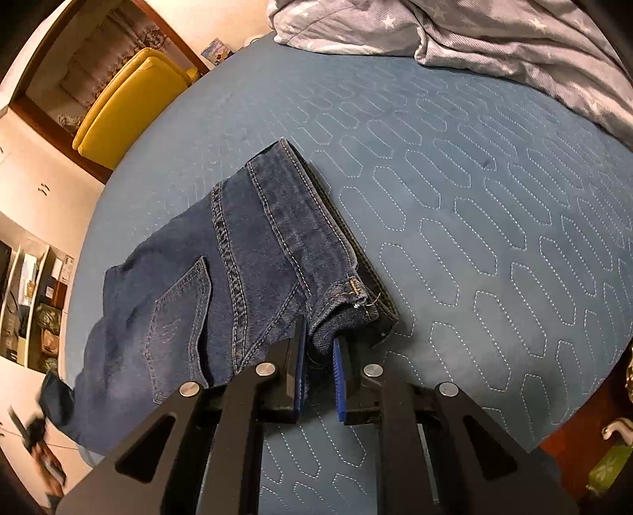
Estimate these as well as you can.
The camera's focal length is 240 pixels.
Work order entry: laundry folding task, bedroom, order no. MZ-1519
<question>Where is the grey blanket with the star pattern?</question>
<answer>on the bed</answer>
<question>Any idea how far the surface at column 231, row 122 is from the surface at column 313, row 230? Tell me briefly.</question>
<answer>Approximately 37.3 centimetres.</answer>
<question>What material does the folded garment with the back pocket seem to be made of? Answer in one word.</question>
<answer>Denim</answer>
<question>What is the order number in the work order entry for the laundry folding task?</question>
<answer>The order number is MZ-1519.</answer>
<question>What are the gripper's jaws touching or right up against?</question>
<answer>a pair of folded jeans</answer>
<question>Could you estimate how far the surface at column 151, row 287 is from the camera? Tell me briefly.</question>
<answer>Close to 23.8 centimetres.</answer>
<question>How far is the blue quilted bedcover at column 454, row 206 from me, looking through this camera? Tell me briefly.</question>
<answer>Somewhere near 15.4 centimetres.</answer>
